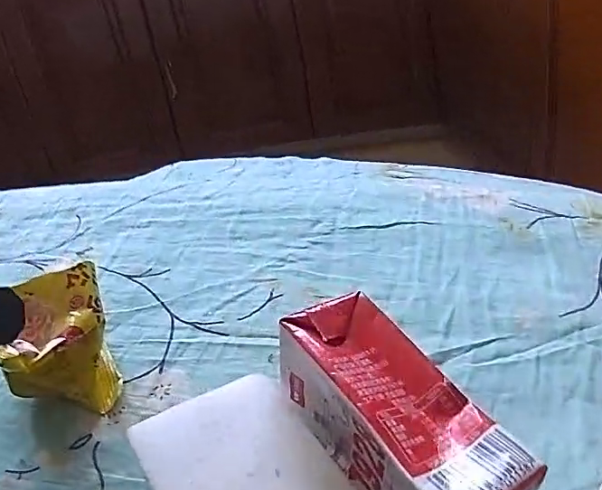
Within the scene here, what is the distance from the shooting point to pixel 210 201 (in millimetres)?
336

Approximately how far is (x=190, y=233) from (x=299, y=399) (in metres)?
0.16

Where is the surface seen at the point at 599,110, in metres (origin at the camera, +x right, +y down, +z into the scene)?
(0.497, -0.240, 0.809)

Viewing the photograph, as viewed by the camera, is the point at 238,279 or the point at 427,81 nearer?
the point at 238,279

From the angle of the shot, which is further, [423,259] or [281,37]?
[281,37]

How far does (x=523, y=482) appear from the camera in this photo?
11.8 cm

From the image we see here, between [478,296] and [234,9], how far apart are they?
121.2 cm

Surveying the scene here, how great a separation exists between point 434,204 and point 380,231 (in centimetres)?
4.2

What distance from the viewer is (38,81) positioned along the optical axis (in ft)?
4.14

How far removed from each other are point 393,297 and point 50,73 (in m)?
1.29

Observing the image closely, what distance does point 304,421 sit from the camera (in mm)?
175

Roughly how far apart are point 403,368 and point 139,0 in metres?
1.30

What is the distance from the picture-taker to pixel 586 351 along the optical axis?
210 mm

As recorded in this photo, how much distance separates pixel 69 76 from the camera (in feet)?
4.18

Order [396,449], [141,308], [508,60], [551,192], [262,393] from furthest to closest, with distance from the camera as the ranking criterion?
[508,60]
[551,192]
[141,308]
[262,393]
[396,449]

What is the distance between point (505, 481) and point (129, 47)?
1355 mm

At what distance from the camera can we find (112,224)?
328mm

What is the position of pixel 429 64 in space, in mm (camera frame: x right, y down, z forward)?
(356, -486, 1415)

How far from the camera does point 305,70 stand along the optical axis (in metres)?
1.38

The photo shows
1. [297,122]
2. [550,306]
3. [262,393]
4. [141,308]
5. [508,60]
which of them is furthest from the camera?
[297,122]

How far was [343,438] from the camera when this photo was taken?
152 mm

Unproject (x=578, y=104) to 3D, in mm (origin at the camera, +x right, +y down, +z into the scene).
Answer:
(487, -260, 866)

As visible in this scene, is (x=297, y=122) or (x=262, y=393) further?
(x=297, y=122)
